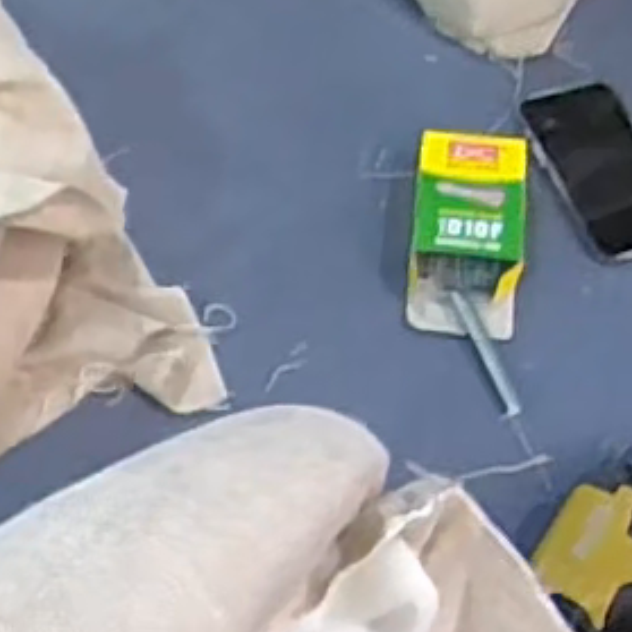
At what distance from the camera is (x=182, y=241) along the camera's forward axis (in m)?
0.974

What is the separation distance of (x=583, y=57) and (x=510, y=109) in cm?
9.4

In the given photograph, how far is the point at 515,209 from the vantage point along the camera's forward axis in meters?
0.937

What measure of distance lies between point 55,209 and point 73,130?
0.061 metres

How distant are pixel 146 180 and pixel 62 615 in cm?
78.3

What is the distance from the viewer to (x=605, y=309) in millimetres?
938

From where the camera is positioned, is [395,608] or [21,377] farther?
[21,377]

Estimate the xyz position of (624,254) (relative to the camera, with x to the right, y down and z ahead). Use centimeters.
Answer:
(22.0, -4.3, 96.5)

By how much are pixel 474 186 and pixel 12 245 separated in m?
0.324

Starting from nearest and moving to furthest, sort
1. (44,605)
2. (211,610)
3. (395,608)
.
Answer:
(44,605) → (211,610) → (395,608)

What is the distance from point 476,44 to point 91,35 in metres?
0.305

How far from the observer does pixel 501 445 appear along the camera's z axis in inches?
33.90

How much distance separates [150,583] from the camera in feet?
0.886

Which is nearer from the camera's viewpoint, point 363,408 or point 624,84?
point 363,408

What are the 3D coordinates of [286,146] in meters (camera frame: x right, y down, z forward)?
(-0.022, -0.127, 1.018)

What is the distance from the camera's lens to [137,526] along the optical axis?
291 millimetres

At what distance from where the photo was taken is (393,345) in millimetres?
923

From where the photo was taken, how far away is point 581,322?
929 millimetres

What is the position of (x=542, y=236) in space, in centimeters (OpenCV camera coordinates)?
(16.3, -5.6, 97.4)

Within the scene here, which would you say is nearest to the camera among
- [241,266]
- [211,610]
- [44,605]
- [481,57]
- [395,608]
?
[44,605]

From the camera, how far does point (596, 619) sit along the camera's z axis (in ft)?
2.505

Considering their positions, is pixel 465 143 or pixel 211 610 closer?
pixel 211 610

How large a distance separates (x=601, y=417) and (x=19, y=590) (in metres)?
0.676
